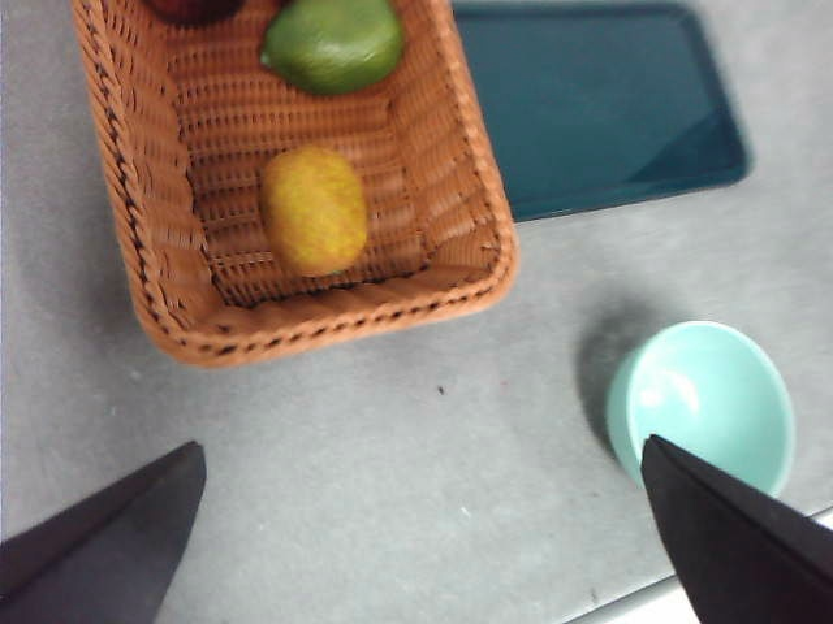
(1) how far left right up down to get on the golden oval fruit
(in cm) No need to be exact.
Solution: Left 6 cm, up 1 cm
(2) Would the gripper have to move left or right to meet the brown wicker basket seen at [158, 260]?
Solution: Left
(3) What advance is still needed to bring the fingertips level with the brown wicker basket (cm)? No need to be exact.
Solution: 16 cm
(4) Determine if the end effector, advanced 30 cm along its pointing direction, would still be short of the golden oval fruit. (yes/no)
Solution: No
